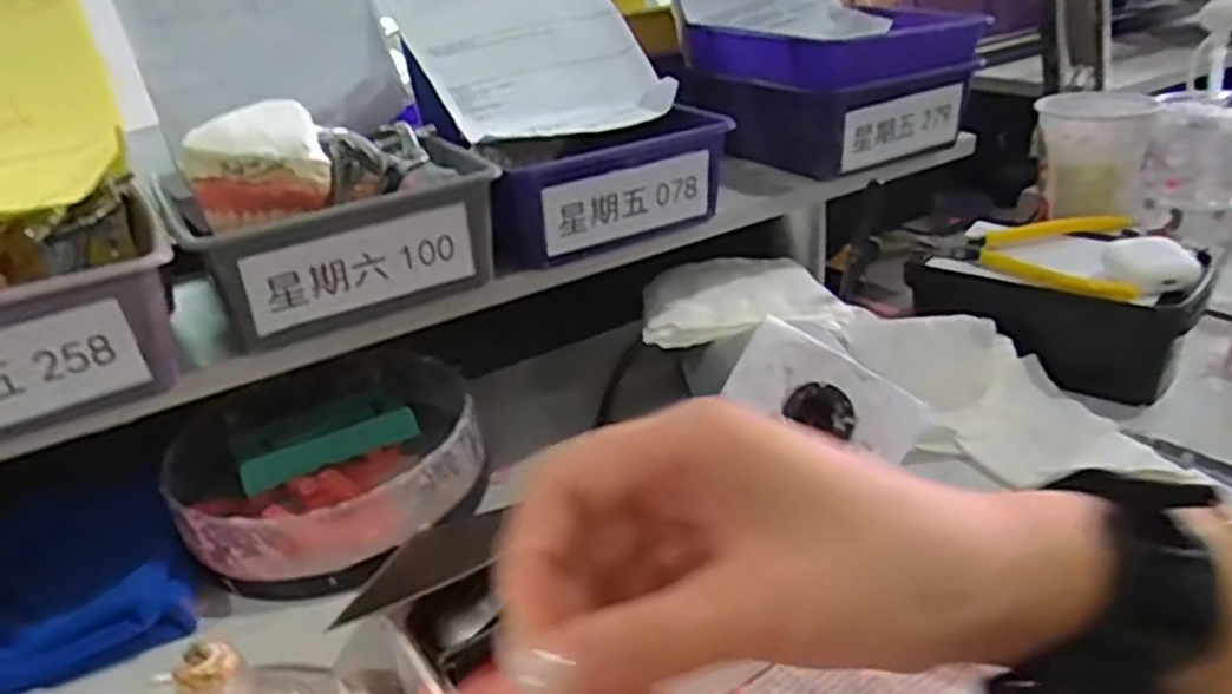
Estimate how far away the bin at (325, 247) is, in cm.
46.1
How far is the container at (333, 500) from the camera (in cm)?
53.6
